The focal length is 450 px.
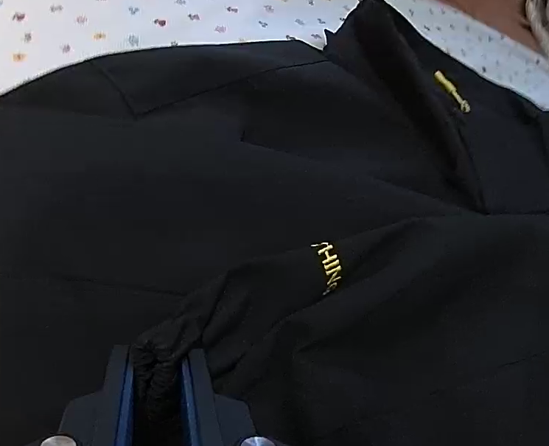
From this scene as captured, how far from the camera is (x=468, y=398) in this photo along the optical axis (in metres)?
0.18

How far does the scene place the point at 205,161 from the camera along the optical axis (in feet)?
0.60

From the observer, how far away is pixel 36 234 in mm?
142

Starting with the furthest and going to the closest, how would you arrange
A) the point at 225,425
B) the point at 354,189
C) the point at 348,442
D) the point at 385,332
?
the point at 354,189, the point at 385,332, the point at 348,442, the point at 225,425

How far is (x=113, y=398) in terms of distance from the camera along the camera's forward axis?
8.9 cm

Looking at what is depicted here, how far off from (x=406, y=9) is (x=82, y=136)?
351 millimetres

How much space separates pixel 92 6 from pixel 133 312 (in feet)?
0.63

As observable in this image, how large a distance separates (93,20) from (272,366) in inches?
8.21

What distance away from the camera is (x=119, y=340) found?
5.41 inches

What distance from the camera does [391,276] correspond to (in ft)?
0.62

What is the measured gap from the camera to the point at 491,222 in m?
0.25

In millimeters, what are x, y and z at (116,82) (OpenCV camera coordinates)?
(-67, -63, 186)

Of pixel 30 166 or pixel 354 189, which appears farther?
pixel 354 189

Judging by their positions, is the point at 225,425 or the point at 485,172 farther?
the point at 485,172

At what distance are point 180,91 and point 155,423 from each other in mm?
144

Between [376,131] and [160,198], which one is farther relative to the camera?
[376,131]

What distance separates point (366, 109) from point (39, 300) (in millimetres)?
194

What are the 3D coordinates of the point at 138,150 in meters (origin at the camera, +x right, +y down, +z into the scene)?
(-0.053, -0.029, 0.173)

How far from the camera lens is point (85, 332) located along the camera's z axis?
0.440ft

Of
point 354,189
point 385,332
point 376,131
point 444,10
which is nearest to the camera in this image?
point 385,332

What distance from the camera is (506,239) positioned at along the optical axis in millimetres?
250

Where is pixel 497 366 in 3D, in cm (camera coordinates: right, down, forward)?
(11.5, 6.7, 19.9)

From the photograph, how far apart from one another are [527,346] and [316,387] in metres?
0.14
